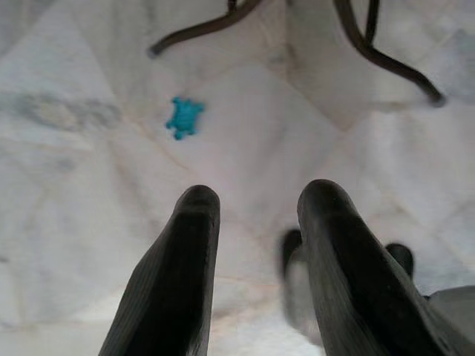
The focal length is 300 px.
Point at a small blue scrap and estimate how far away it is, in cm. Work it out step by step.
Location: (183, 120)
Edge pixels: (176, 138), (189, 99)
Size in the image = √((189 - 176)² + (138 - 99)²) = 41 px
Real size ≈ 8.8 cm
Depth = focal length · real size / size in the image = 300 · 8.8 / 41 = 64.4 cm
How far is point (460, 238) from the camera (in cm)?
59.1
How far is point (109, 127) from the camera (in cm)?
66.1
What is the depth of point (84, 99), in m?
0.677
